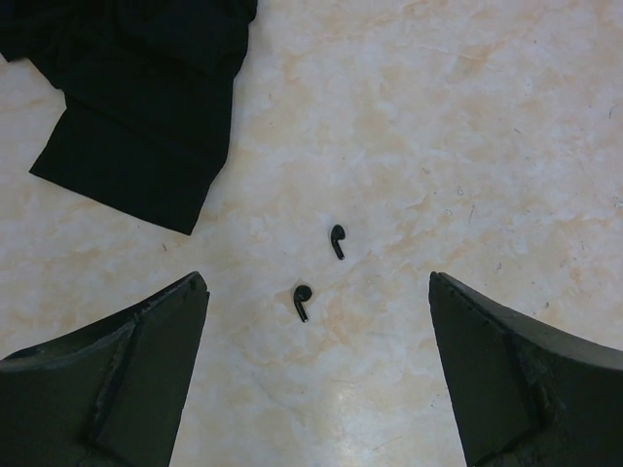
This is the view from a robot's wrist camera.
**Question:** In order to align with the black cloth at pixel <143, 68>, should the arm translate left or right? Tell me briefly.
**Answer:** From what I can see, left.

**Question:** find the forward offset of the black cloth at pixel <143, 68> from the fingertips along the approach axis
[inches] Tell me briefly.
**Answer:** Around 11.2 inches forward.

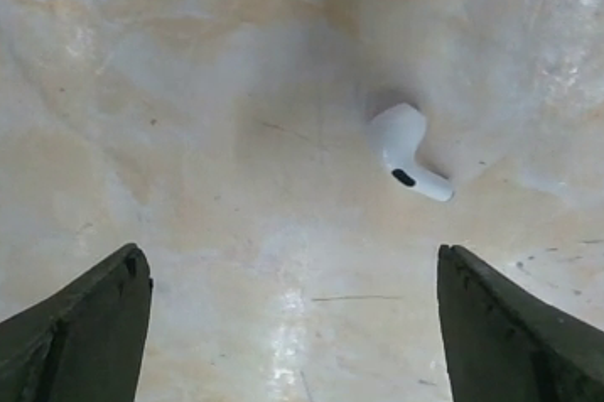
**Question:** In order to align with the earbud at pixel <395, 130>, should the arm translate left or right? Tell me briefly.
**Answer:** From what I can see, right.

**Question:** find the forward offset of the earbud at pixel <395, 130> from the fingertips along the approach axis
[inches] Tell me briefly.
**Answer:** Around 1.5 inches forward.

